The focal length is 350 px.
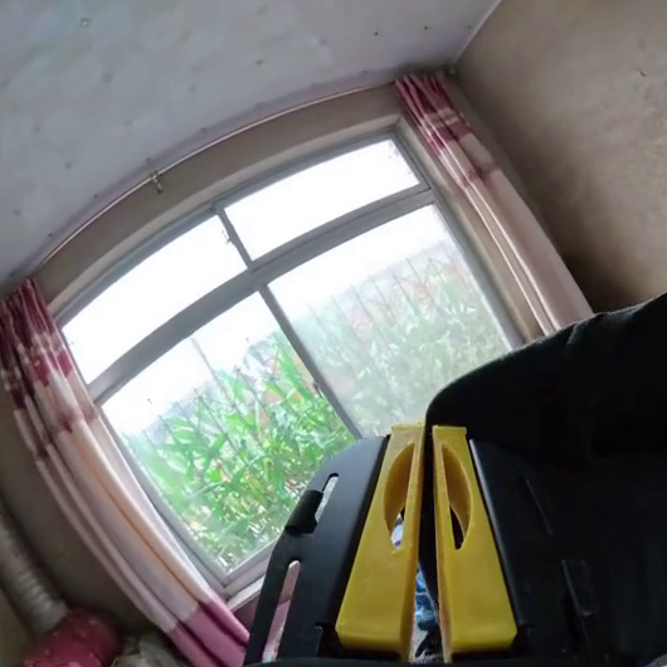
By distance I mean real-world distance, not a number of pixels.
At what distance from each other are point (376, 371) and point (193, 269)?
3.814 ft

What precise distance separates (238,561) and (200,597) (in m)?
0.342

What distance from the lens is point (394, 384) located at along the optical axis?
1.925 metres

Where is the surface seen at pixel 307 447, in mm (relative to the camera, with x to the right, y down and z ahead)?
(-152, 590, 1848)

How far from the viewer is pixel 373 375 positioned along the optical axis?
1927 mm

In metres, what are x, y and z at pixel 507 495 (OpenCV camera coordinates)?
(0.043, 0.040, 0.075)

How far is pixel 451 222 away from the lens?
2.139m

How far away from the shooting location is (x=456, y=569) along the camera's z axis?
6.0cm

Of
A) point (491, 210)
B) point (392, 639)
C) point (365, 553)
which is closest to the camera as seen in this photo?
point (392, 639)

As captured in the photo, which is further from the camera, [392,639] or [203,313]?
[203,313]

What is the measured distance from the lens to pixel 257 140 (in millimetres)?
1918

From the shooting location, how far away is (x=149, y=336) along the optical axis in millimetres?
1878

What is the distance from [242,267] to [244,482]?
113.8 cm

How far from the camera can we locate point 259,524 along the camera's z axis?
176.7cm

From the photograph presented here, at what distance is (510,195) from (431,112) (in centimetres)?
66.8

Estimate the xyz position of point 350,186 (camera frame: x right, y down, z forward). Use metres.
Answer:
(0.062, -0.876, 2.106)

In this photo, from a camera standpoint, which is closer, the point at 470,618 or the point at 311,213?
the point at 470,618

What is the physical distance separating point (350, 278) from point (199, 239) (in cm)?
87.8

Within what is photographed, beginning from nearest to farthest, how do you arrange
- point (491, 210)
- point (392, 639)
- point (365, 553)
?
point (392, 639)
point (365, 553)
point (491, 210)

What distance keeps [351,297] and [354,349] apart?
288 millimetres

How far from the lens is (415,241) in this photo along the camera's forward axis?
2.123 meters

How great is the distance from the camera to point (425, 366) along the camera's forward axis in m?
1.958

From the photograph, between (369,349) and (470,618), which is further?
(369,349)
